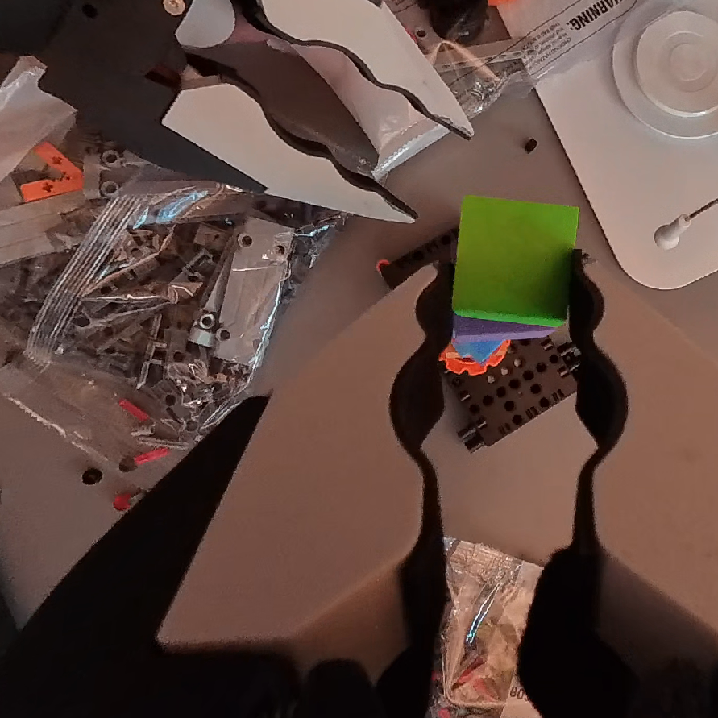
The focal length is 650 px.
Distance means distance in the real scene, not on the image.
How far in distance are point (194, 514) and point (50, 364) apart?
1.014ft

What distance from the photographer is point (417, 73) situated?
0.24 meters

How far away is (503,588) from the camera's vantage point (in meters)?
0.33

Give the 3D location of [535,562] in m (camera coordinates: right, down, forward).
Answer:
(0.097, 0.108, 0.337)

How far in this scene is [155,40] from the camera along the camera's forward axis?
0.22 meters

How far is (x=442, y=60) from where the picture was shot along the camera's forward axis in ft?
1.07

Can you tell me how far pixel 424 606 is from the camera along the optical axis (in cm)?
7.6

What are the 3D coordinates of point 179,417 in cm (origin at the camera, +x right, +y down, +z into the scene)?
(-8.1, 2.8, 35.3)

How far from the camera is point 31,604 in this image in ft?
1.21

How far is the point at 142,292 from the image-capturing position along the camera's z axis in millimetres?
347

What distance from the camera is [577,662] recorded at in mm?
324

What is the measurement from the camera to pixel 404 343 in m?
0.10

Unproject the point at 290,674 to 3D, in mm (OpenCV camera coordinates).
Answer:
(-5, 30, 67)
